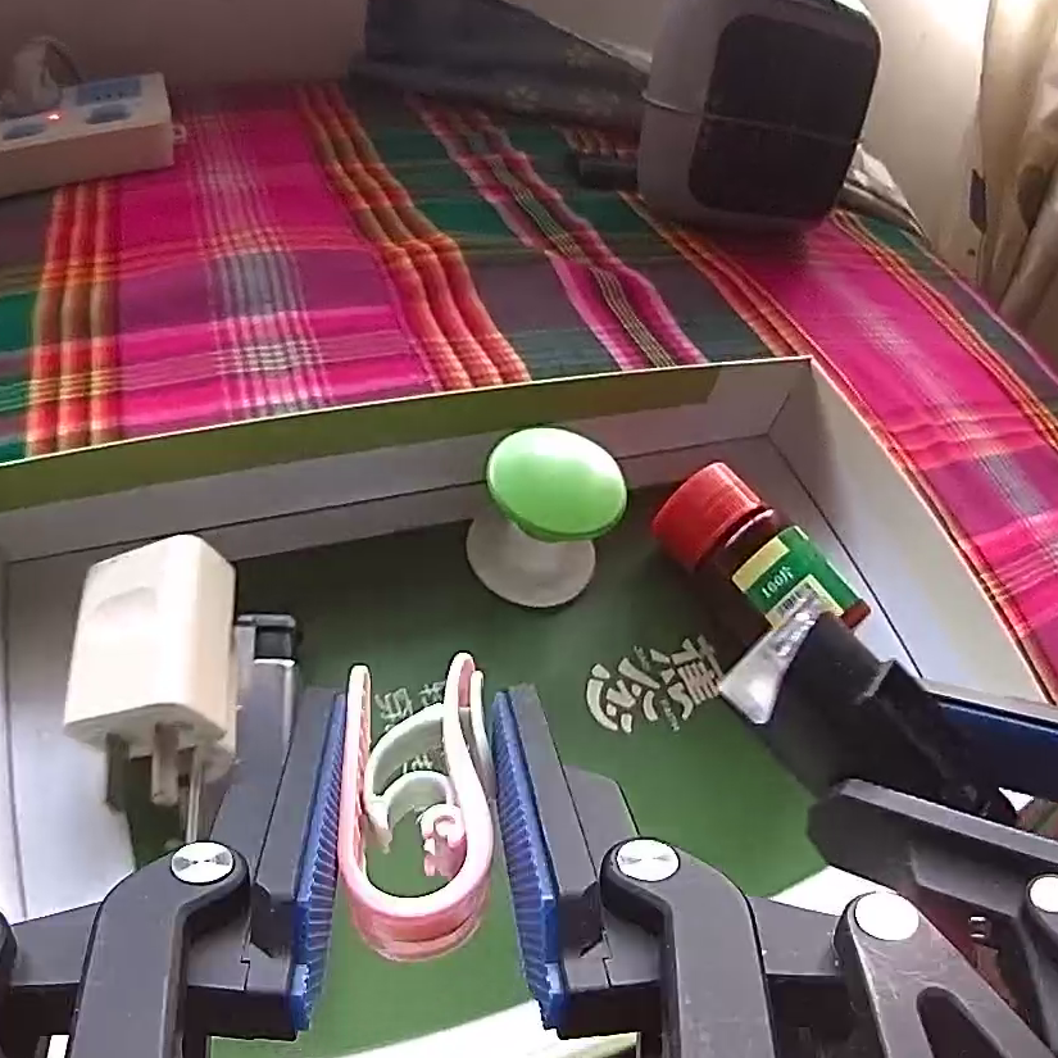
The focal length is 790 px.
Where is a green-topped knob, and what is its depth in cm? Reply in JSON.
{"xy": [553, 482], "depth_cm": 18.3}
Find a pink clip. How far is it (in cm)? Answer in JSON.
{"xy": [411, 927], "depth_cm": 10.0}
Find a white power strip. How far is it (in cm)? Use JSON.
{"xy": [104, 128], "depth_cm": 31.3}
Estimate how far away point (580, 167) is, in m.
0.38
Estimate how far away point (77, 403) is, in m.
0.23
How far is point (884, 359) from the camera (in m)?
0.30
